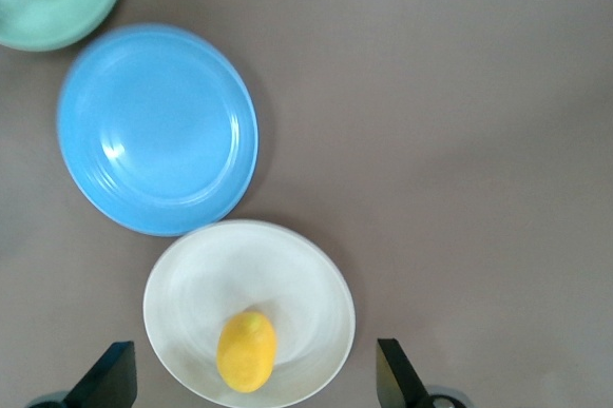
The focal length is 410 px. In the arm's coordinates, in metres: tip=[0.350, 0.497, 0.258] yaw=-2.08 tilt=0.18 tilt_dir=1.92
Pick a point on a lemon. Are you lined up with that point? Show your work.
Lemon: at (246, 347)
Going straight down, the gripper lands at: (300, 193)
Offset right in the picture: about -0.049 m
Offset up in the picture: about -0.143 m
Picture right, in the arm's axes = (cos(yaw), sin(yaw)) = (cos(-2.08), sin(-2.08)) = (-0.487, -0.873)
Picture up, in the arm's axes = (-sin(yaw), cos(yaw)) = (0.873, -0.487)
Move = offset right * picture right + offset up * picture up = -0.049 * (-0.487, -0.873) + (-0.143) * (0.873, -0.487) = (-0.101, 0.112) m
Target = tip + move = (0.350, 0.497) + (-0.101, 0.112) = (0.249, 0.609) m
Distance to move = sqrt((-0.101)^2 + 0.112^2) = 0.151 m
Lined up (within 0.02 m)? 0.151 >= 0.02, so no
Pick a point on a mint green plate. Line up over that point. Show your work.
Mint green plate: at (38, 17)
Going straight down, the gripper lands at: (300, 193)
Offset right in the picture: about -0.245 m
Offset up in the picture: about 0.172 m
Picture right, in the arm's axes = (cos(yaw), sin(yaw)) = (cos(-2.08), sin(-2.08)) = (-0.487, -0.873)
Picture up, in the arm's axes = (-sin(yaw), cos(yaw)) = (0.873, -0.487)
Move = offset right * picture right + offset up * picture up = -0.245 * (-0.487, -0.873) + 0.172 * (0.873, -0.487) = (0.269, 0.130) m
Target = tip + move = (0.350, 0.497) + (0.269, 0.130) = (0.619, 0.627) m
Distance to move = sqrt(0.269^2 + 0.130^2) = 0.299 m
Already lined up (within 0.02 m)? 0.299 >= 0.02, so no
